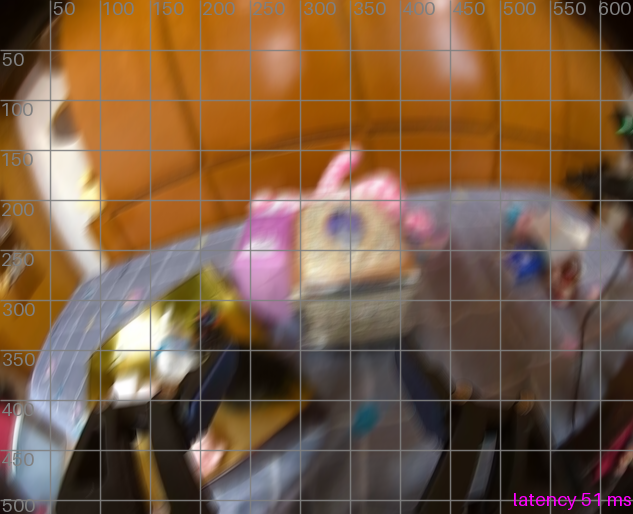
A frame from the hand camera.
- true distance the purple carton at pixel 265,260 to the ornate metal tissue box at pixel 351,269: 9.5 cm
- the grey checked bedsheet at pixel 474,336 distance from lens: 23.1 cm
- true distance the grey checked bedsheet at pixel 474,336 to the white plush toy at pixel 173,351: 35.0 cm
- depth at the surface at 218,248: 49.0 cm
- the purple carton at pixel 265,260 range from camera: 24.9 cm
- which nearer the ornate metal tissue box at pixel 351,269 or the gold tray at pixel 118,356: The ornate metal tissue box
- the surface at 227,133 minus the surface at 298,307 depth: 24.7 cm
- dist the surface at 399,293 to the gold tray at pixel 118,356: 43.3 cm
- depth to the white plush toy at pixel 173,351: 24.0 cm
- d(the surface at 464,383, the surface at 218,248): 49.1 cm
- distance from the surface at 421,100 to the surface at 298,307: 54.0 cm
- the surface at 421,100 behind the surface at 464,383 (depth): 21.8 cm
